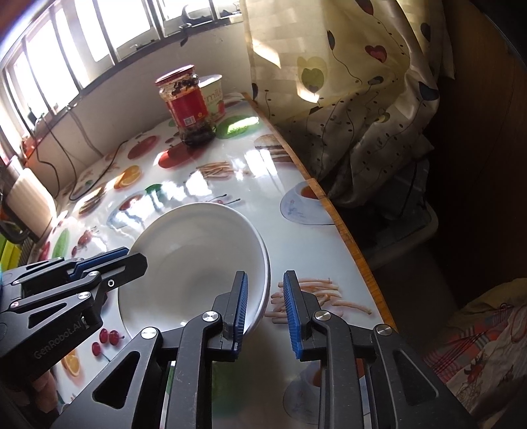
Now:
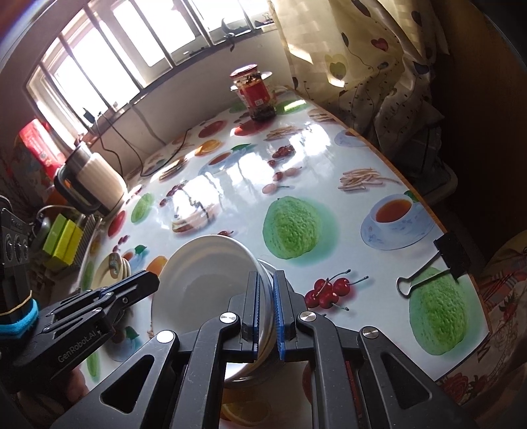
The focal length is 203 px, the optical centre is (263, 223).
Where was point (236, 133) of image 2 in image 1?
[160, 161]
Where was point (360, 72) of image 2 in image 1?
[344, 85]
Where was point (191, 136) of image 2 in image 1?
[122, 153]
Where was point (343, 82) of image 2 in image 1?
[317, 95]
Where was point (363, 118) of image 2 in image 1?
[336, 148]
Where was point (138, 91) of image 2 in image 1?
[77, 92]
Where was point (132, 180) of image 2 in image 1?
[64, 199]
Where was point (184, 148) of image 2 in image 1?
[110, 171]
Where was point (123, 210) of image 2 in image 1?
[49, 240]
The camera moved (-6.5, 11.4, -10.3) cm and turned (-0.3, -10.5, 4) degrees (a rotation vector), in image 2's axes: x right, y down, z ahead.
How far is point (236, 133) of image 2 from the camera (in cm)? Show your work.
Same point in image 1: (160, 161)
Lens distortion: too large to triangulate
Estimated depth ≈ 44.6 cm
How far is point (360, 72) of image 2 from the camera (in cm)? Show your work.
Same point in image 1: (344, 85)
Lens distortion: too large to triangulate
Estimated depth ≈ 36.5 cm
